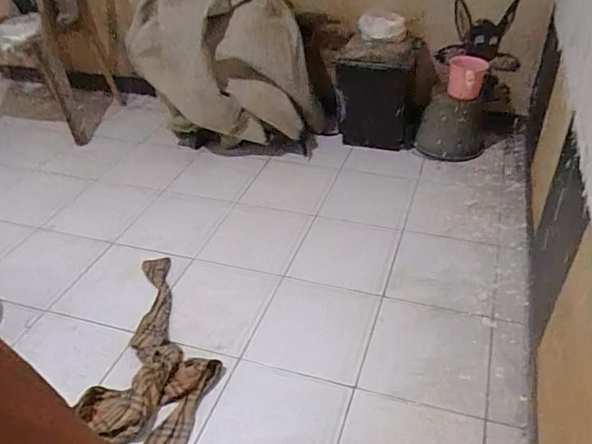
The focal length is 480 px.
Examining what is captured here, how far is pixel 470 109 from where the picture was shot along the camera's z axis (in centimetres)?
198.5

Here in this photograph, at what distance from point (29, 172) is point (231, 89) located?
3.473 feet

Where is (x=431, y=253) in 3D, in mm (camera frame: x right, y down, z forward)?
(430, 101, 1488)

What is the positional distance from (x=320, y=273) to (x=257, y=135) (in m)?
0.579

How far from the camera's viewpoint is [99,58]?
2240 mm

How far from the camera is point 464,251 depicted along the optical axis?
149.5 cm

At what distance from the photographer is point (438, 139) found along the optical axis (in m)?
2.121

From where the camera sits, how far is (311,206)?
1.708 metres

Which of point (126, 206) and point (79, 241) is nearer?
point (79, 241)

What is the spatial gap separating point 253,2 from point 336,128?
54.6 centimetres

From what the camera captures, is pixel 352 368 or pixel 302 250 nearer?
pixel 352 368

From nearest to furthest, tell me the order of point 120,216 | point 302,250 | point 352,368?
point 352,368 < point 302,250 < point 120,216

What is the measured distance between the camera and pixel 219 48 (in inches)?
66.27

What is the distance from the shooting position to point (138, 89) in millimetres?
2183

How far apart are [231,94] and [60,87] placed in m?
0.747

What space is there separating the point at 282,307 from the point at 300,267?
0.441 meters

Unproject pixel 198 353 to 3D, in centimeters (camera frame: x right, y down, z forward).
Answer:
(-24.8, 33.9, 125.5)

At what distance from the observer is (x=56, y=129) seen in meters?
2.115

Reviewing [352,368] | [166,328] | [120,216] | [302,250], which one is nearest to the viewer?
[352,368]

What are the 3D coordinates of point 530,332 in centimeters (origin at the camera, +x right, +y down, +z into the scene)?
(60.4, 28.4, 118.4)

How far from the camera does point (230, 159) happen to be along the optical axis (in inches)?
76.54

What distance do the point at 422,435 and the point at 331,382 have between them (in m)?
0.243

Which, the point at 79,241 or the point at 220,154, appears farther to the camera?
the point at 220,154
